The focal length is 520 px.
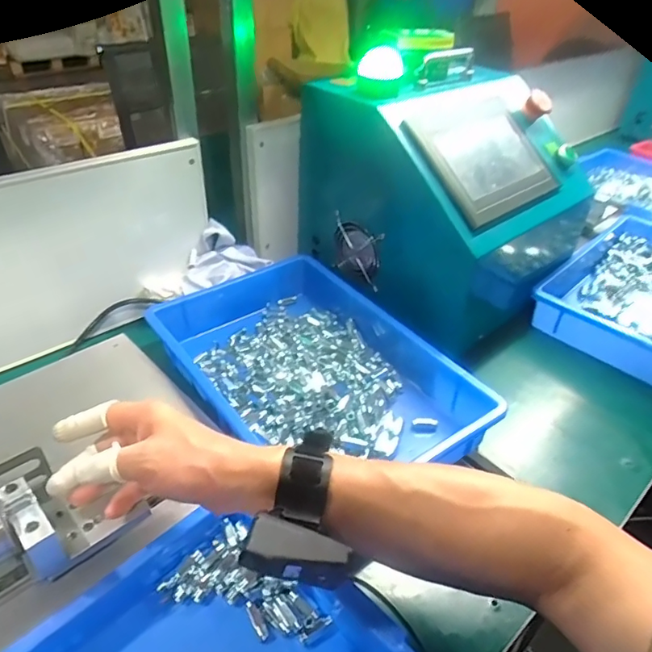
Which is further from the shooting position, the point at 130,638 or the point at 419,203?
the point at 419,203

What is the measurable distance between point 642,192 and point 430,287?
705 mm

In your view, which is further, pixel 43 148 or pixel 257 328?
pixel 43 148

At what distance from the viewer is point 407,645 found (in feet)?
1.194

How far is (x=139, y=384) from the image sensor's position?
58.7 cm

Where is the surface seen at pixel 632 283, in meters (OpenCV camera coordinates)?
(0.454, -0.063, 0.773)

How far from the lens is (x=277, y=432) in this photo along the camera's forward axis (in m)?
0.534

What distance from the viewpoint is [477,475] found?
369 mm

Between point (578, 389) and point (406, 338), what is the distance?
0.253 m

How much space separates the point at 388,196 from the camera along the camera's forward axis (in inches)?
24.15

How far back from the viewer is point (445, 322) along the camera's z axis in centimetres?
65.3

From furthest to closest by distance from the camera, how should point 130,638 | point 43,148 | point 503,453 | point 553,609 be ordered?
point 43,148 → point 503,453 → point 130,638 → point 553,609

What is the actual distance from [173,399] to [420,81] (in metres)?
0.473

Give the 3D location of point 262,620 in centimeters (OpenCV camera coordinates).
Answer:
(-4.9, 22.9, 40.6)

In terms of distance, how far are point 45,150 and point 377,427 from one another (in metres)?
2.140

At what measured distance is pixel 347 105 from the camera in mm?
605

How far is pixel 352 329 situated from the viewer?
0.665m

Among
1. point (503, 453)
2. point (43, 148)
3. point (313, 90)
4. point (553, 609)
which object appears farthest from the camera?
point (43, 148)

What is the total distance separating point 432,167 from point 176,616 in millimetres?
489

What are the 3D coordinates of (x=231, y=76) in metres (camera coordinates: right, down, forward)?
(-0.118, -0.313, 0.653)

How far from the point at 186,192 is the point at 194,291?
0.128 meters

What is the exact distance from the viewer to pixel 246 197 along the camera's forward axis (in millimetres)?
743
